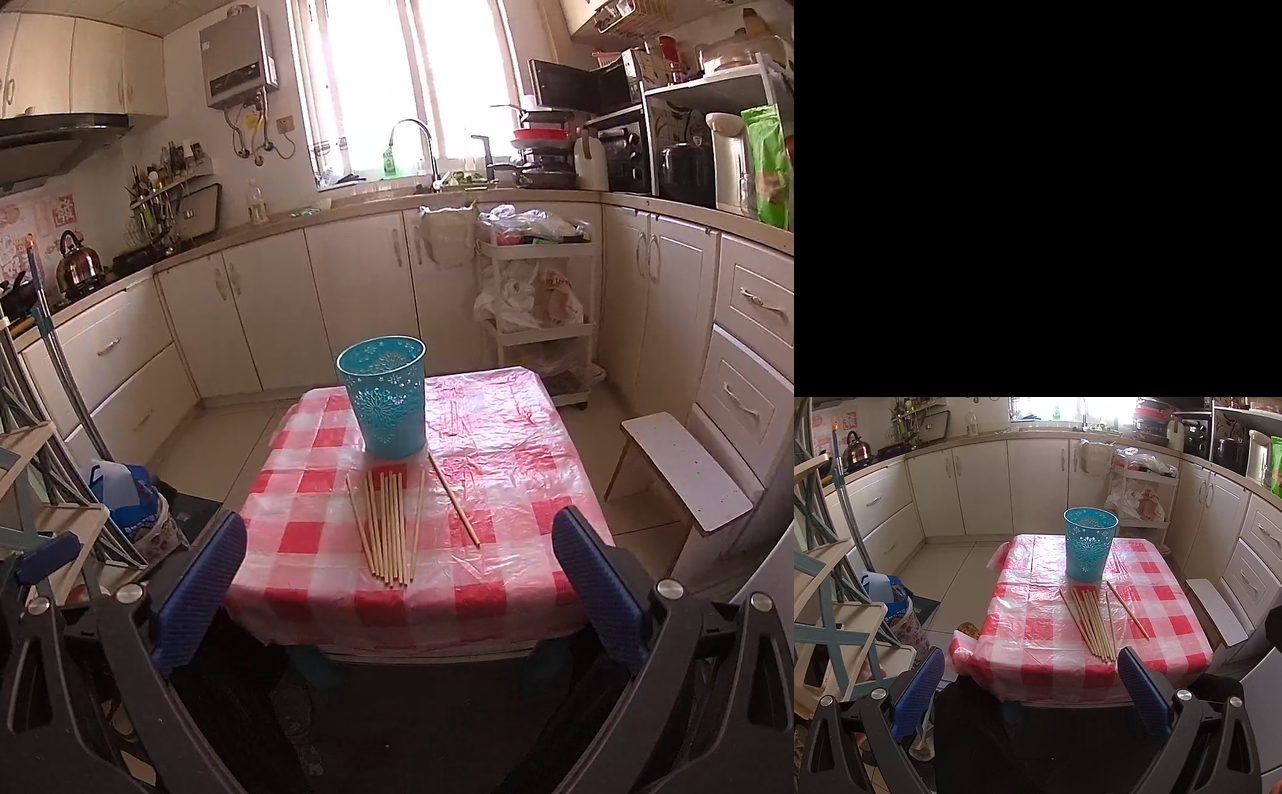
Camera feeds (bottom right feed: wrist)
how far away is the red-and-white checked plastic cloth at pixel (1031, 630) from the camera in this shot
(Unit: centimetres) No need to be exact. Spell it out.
forty-three centimetres

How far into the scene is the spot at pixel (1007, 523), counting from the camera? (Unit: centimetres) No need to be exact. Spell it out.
one hundred forty-four centimetres

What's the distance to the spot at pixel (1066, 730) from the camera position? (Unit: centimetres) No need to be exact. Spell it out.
sixty-three centimetres

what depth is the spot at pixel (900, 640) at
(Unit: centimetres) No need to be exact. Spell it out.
sixty-nine centimetres

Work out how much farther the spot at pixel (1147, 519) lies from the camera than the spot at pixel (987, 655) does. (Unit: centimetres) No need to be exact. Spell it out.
seventy-three centimetres

